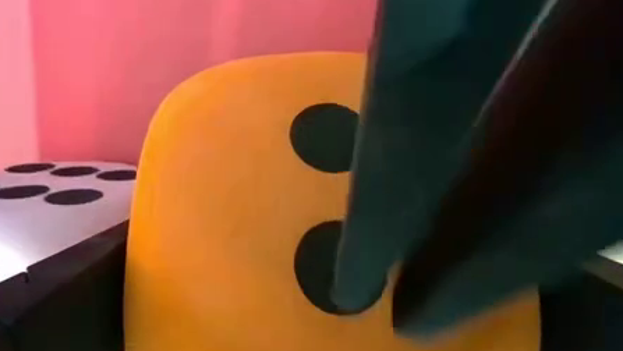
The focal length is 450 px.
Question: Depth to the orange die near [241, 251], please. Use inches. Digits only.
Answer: 3.1

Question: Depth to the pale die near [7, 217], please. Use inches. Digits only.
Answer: 4.8

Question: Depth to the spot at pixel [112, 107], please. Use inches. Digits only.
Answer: 7.4

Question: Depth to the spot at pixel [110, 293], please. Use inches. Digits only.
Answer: 3.3

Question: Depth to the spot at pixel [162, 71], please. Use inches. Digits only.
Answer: 7.3

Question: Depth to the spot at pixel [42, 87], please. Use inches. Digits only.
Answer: 7.4

